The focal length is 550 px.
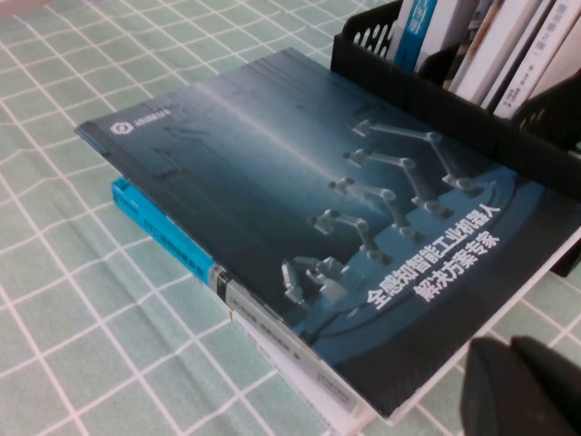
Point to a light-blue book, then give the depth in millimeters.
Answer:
(153, 222), 420 millimeters

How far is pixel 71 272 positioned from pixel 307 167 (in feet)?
0.66

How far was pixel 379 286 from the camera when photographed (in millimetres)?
351

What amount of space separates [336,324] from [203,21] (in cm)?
49.9

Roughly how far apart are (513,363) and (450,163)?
1.209 ft

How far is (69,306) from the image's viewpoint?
16.03 inches

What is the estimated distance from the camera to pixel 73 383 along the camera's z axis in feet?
1.21

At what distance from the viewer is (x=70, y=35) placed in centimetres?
65.9

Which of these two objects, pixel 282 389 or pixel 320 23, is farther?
pixel 320 23

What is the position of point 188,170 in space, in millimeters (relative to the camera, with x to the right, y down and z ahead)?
(-73, -42, 423)

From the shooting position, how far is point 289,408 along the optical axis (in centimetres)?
36.1

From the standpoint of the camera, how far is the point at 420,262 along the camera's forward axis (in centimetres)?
36.8

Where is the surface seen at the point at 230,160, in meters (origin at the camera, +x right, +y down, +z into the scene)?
(-0.042, -0.051, 0.434)

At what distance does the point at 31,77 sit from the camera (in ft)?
1.97

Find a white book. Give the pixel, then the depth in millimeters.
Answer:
(299, 371), 351 millimeters

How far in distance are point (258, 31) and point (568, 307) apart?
47.0cm

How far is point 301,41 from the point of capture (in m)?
0.67

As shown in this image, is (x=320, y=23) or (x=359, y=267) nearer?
(x=359, y=267)
